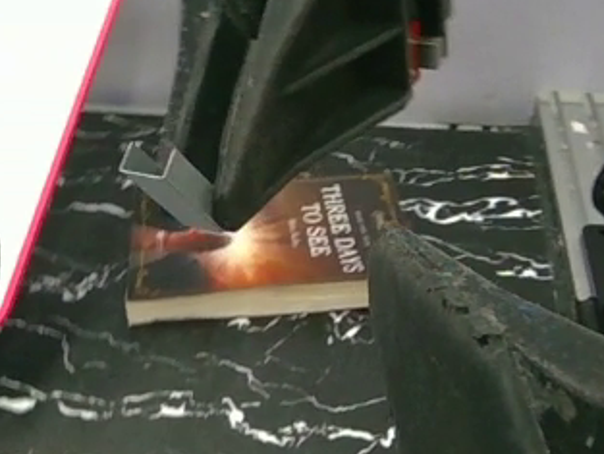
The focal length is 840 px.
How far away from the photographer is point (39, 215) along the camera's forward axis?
1.683 feet

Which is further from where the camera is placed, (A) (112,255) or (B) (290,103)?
(A) (112,255)

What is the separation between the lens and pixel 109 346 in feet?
1.847

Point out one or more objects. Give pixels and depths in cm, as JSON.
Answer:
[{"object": "paperback book", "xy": [274, 248], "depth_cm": 62.1}, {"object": "staple strip", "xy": [168, 182], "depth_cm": 19.7}]

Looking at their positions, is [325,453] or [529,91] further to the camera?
[529,91]

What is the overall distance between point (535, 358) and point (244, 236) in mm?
544

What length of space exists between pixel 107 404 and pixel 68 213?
20.3cm

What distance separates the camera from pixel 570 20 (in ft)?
2.461

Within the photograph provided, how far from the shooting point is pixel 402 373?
0.428 ft

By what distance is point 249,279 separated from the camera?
59.3 centimetres

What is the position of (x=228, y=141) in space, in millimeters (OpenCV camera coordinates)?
(-18, -21, 203)

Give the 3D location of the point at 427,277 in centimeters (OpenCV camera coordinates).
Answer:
(1.7, 0.7, 11.9)

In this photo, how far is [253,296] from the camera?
1.918ft

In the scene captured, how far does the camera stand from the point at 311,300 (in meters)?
0.589

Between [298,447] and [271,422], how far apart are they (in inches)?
0.91

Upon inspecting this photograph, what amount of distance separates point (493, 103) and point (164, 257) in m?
0.371

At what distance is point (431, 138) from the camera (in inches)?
29.84

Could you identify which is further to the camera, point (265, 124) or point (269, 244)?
point (269, 244)
